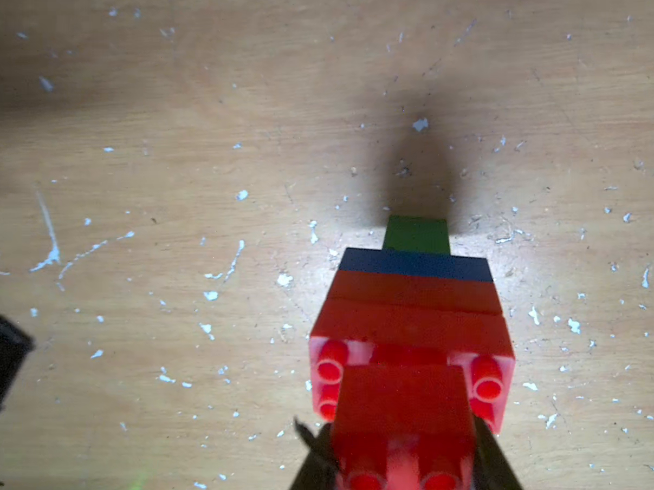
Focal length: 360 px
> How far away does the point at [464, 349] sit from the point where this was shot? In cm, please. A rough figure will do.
roughly 10 centimetres
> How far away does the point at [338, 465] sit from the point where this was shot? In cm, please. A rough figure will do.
roughly 8 centimetres
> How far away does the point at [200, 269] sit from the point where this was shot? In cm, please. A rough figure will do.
roughly 24 centimetres
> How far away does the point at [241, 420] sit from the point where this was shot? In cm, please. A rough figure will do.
roughly 29 centimetres
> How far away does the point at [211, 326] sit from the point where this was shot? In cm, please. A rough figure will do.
roughly 26 centimetres
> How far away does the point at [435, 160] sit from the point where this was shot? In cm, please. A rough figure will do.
roughly 18 centimetres
